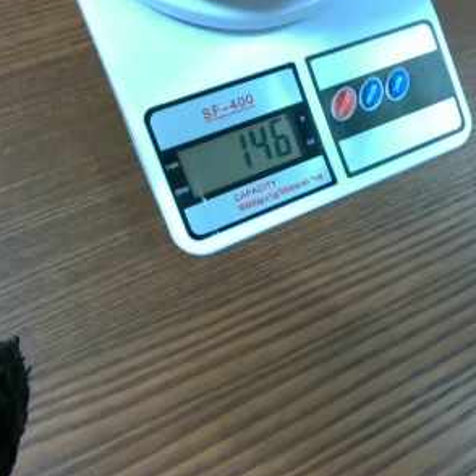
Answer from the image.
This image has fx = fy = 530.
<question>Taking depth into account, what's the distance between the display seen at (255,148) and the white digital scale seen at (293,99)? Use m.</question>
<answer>Roughly 0.027 m.</answer>
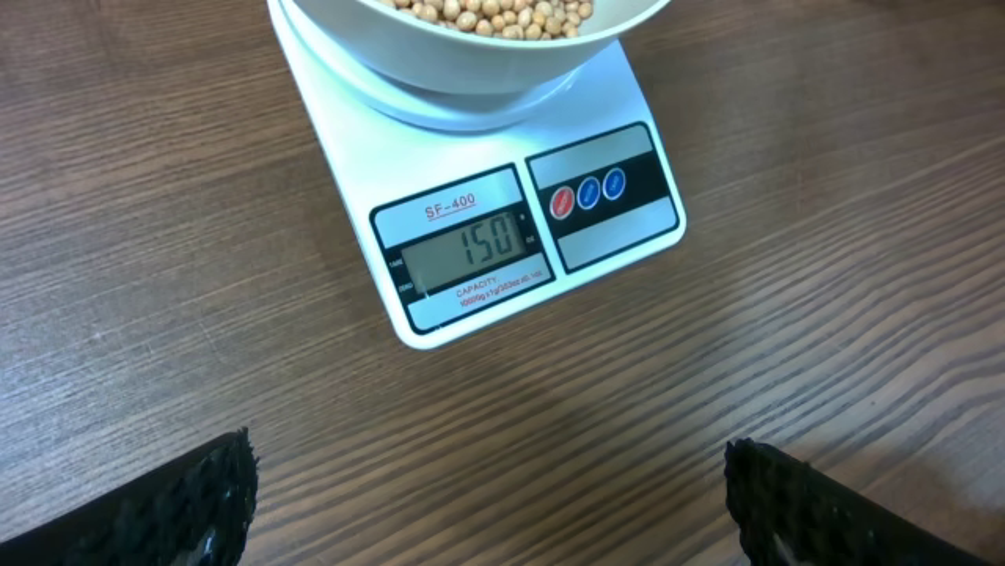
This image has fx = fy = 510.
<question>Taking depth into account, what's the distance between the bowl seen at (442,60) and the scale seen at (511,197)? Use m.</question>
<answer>Roughly 0.080 m.</answer>
